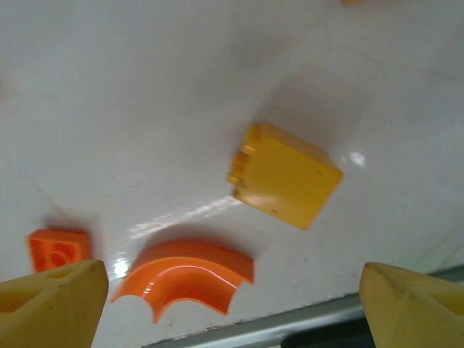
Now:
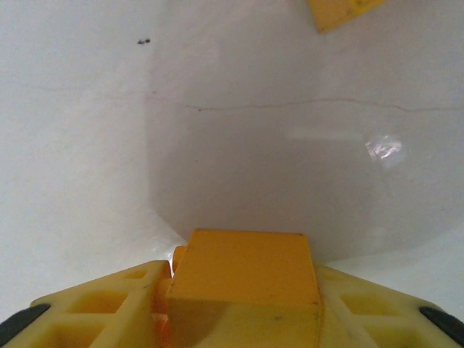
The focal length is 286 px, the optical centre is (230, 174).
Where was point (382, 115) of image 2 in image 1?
[366, 63]
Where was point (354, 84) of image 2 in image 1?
[355, 40]
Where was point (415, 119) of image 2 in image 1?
[384, 70]
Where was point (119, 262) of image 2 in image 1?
[169, 136]
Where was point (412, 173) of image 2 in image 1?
[376, 105]
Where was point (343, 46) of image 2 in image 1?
[354, 14]
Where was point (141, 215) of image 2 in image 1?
[197, 101]
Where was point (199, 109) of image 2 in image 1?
[259, 34]
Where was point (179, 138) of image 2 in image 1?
[240, 50]
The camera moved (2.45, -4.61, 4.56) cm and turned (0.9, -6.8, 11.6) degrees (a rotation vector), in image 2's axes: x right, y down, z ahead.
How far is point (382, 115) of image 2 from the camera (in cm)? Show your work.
Same point in image 1: (366, 63)
Lens distortion: small
Without the rotation = (366, 63) rotated by (-0.9, 6.8, -11.6) degrees = (382, 32)
Parallax in y = 32 - 115 = -83 px
Pixels from centre = 32 - 174 = -142 px
Depth = (focal length × move down - pixels from centre × move ahead) / parallax = (286 × (-4.61) - (-142) × 4.56) / (-83) = (-1318.46 - (-647.52)) / (-83) = -670.94 / (-83) = 8.1 cm
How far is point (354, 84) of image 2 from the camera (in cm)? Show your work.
Same point in image 1: (355, 40)
Lens distortion: small
Without the rotation = (355, 40) rotated by (-0.9, 6.8, -11.6) degrees = (365, 11)
Parallax in y = 11 - 84 = -73 px
Pixels from centre = 11 - 174 = -163 px
Depth = (focal length × move down - pixels from centre × move ahead) / parallax = (286 × (-4.61) - (-163) × 4.56) / (-73) = (-1318.46 - (-743.28)) / (-73) = -575.18 / (-73) = 7.9 cm
